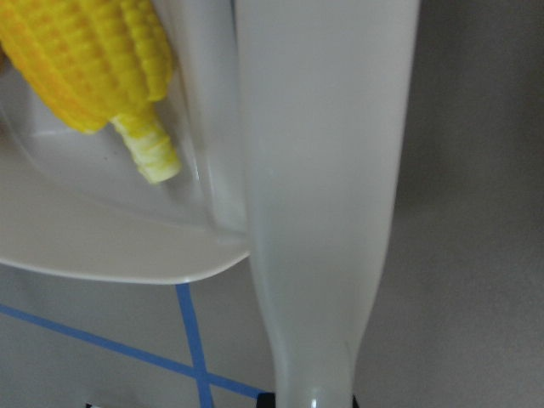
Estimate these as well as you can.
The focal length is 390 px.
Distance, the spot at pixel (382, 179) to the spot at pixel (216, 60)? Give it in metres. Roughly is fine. roughly 0.08 metres
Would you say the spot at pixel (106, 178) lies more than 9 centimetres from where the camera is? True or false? true
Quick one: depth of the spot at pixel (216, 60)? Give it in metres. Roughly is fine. roughly 0.14 metres
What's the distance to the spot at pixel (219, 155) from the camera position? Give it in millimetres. roughly 164 millimetres
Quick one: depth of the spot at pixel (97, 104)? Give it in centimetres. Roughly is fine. roughly 13 centimetres
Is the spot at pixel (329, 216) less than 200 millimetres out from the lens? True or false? true
